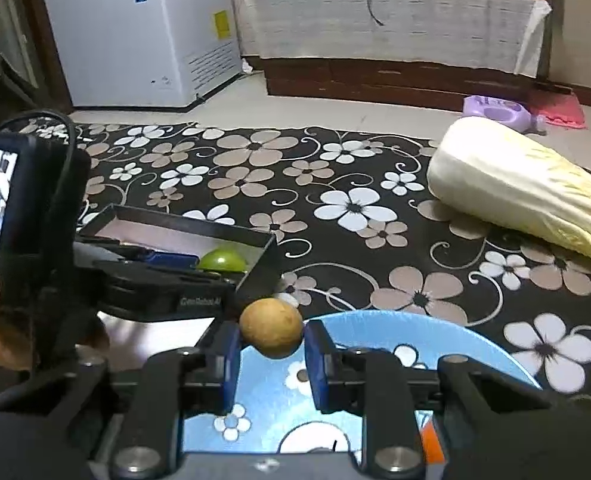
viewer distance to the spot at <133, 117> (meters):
1.95
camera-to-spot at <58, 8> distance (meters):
1.79
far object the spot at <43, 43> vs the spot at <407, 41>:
spot at <43, 43>
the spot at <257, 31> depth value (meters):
1.76
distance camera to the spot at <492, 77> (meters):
1.50
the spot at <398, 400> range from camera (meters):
0.08
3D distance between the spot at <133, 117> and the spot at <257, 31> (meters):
0.71
